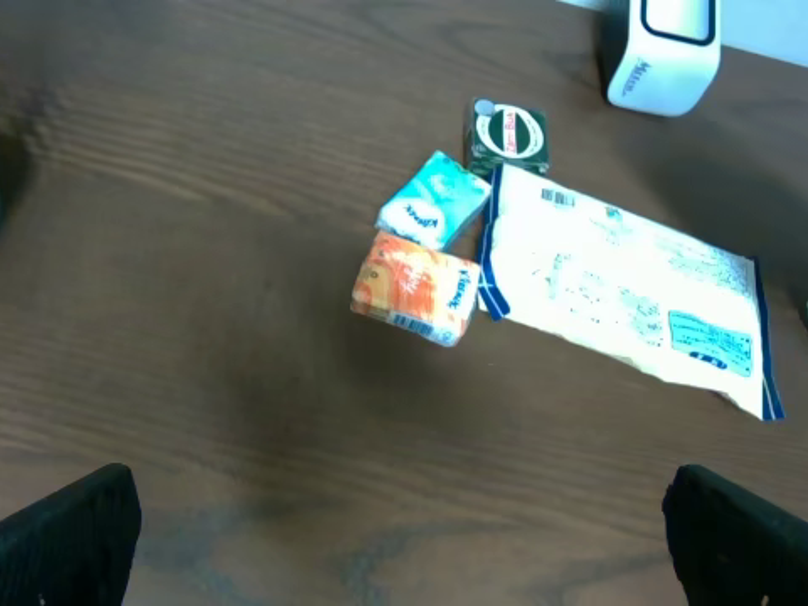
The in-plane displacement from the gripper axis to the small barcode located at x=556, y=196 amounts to 4.4 inches to the right and 1.2 inches down.
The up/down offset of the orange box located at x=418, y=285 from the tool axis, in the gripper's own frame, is 2.8 inches down.
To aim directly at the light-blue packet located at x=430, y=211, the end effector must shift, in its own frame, down.
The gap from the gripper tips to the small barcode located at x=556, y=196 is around 12.9 inches.
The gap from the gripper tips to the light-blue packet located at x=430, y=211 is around 11.5 inches.
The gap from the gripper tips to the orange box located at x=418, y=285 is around 10.0 inches.
